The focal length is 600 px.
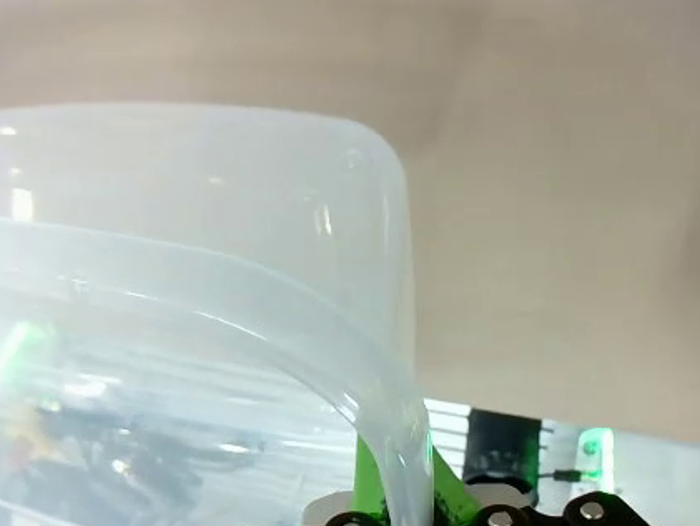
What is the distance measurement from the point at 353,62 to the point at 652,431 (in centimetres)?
31.5

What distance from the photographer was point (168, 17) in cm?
29.4

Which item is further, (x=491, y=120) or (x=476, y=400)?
(x=476, y=400)

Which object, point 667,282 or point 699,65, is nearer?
point 699,65

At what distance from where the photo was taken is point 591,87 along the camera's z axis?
0.266 metres

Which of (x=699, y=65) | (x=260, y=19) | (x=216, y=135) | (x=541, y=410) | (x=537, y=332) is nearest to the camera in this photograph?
(x=699, y=65)

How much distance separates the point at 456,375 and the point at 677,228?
0.566 ft

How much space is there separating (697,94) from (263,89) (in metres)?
0.219

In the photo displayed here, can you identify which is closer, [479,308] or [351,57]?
[351,57]

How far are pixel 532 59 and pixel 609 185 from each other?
0.255 feet

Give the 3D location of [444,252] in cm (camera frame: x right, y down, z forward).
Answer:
(5.3, -0.6, 34.0)

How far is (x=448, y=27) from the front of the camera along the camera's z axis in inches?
10.55

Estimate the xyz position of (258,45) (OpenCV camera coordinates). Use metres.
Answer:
(-0.047, -0.111, 0.294)

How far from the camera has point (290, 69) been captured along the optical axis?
0.298 meters

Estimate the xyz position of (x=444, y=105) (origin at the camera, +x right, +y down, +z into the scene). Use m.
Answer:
(0.046, -0.078, 0.290)

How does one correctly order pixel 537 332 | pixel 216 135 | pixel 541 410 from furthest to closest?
pixel 541 410
pixel 537 332
pixel 216 135

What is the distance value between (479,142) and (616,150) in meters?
0.069

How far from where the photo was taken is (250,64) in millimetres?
301

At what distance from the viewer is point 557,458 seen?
1.826 ft

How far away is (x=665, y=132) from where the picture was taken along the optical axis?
267mm

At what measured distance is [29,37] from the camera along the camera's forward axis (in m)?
0.316

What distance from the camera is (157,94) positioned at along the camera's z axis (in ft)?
1.057

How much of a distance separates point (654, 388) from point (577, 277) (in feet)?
0.350
